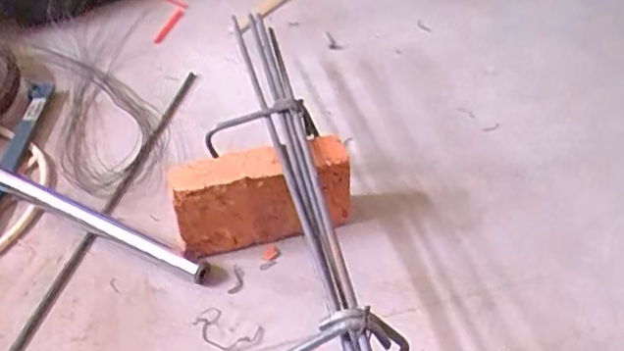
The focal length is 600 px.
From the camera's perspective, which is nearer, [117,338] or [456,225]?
[117,338]

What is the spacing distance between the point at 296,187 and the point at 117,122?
362 mm

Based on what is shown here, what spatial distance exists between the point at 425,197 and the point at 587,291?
198 millimetres

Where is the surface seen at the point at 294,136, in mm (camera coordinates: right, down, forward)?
(-19, -43, 663)

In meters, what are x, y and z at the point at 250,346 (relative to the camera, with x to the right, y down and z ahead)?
(-0.061, 0.170, 0.595)

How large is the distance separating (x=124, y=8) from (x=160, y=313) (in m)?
0.600

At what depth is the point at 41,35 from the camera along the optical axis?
0.957 m

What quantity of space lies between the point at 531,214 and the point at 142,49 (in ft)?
2.160

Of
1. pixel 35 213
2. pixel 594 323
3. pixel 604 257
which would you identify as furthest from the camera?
pixel 35 213

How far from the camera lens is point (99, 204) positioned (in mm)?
727

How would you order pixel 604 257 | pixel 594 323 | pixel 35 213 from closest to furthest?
pixel 594 323
pixel 604 257
pixel 35 213

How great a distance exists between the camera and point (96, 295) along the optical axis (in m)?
0.644

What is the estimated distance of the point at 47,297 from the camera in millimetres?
649

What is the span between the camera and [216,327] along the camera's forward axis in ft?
1.996

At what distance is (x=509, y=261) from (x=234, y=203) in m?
0.299

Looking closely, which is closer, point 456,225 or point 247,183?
point 247,183

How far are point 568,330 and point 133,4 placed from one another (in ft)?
2.707

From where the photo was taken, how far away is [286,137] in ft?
2.198

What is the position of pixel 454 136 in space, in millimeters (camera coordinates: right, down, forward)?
(195, -53, 822)

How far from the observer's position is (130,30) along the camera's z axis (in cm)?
100.5

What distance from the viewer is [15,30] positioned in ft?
3.113

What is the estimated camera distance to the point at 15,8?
3.163 feet

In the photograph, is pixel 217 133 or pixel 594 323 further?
pixel 217 133
